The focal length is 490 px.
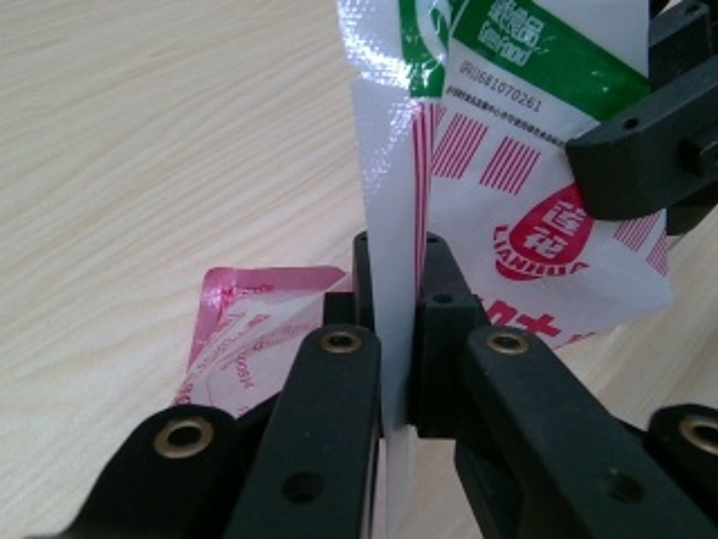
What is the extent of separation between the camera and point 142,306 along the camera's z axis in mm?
216

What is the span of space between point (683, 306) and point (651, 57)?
0.152 meters

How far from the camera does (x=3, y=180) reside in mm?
255

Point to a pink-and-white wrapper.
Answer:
(250, 322)

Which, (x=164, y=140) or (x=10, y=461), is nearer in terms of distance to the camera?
(x=10, y=461)

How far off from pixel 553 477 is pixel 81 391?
0.195m

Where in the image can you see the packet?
(483, 203)

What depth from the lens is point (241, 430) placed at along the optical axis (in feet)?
0.218

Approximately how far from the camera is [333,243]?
24.0 cm

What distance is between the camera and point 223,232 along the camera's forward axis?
0.791 feet

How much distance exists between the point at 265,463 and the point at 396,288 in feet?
0.120

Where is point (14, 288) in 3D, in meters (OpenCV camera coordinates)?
(-0.155, 0.009, 0.219)

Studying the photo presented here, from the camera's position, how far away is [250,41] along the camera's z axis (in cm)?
34.1

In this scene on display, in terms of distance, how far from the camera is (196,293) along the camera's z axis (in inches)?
8.69

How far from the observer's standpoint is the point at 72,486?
0.173 m

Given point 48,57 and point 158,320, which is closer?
point 158,320

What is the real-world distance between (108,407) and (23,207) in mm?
125

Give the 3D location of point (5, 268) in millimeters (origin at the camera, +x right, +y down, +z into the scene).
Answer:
(-163, -1, 224)

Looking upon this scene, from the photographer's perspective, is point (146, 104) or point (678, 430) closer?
point (678, 430)
